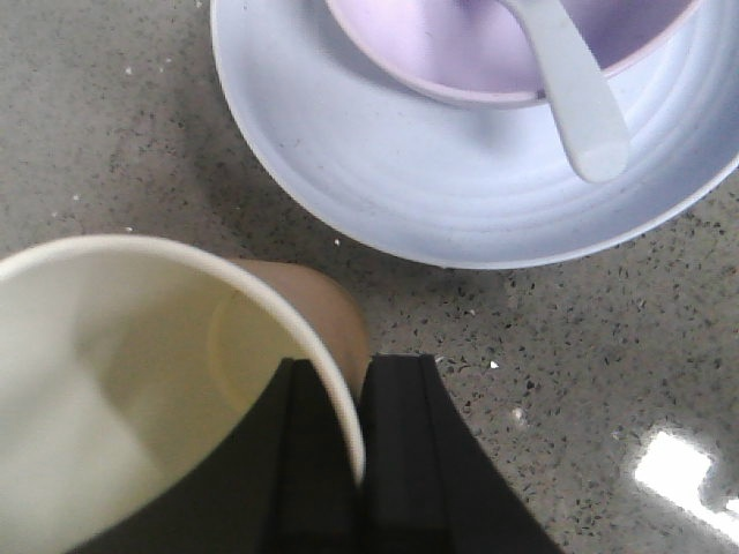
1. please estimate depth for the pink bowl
Somewhere near 24.5 centimeters.
